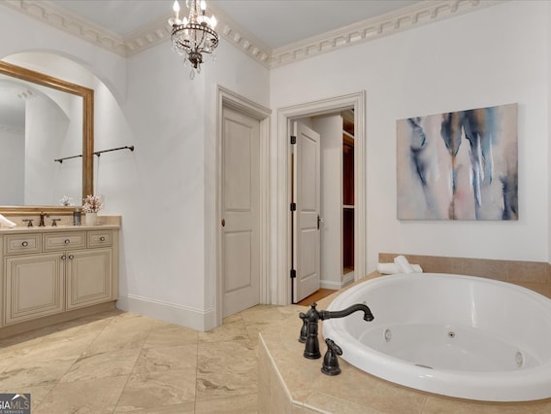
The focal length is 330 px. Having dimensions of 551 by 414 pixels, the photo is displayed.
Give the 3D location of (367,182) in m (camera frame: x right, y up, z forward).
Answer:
(0.81, 0.22, 2.85)

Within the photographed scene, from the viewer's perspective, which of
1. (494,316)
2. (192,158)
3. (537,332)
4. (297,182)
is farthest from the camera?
(297,182)

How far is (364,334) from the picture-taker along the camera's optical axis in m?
1.72

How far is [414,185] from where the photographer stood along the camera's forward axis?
2.59 m

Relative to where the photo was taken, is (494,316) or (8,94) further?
(8,94)

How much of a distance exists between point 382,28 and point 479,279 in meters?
2.14

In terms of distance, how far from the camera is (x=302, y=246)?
3.60 m

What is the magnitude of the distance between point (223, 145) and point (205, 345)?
1685 mm

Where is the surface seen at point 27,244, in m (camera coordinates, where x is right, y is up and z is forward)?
(-1.98, -0.30, 2.63)

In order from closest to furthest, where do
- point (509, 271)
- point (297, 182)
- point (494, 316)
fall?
point (494, 316), point (509, 271), point (297, 182)

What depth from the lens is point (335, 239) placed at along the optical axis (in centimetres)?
410

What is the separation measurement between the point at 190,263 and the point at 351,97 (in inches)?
80.5

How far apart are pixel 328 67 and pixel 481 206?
1.82 m

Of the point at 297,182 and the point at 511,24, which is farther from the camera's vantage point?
the point at 297,182

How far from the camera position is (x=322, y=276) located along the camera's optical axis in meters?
4.18

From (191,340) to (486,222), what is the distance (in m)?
2.36

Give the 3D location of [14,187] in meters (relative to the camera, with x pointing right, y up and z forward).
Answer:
(-2.37, 0.18, 2.97)

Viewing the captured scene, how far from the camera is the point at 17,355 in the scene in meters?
2.21

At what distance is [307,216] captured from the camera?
3.70 metres

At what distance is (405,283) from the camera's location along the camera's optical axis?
2187 millimetres

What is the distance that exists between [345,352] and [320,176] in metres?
3.20

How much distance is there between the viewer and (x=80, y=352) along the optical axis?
226 cm
